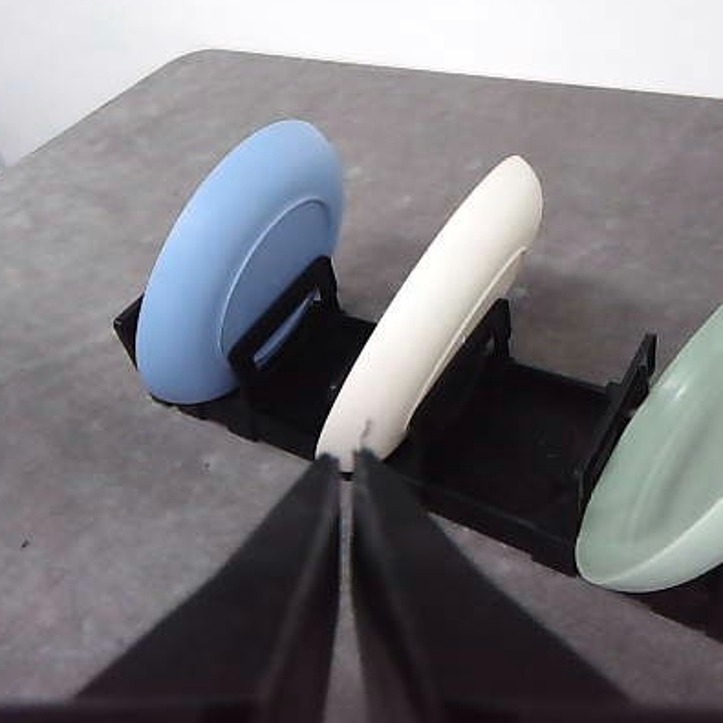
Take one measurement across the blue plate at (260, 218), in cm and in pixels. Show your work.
True span: about 18.4 cm
Edges: (146, 385), (323, 138)
Apparent span = sqrt((323 - 146)^2 + (385 - 138)^2) = 304 px
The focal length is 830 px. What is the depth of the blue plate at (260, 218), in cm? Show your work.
Distance = focal length * true span / apparent span = 830 * 18.4 / 304 = 50.2 cm
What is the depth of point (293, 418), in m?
0.541
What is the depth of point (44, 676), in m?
0.447
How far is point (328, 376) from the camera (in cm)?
56.9
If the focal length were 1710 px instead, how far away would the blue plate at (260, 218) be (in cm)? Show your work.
Distance = focal length * true span / apparent span = 1710 * 18.4 / 304 = 103.5 cm
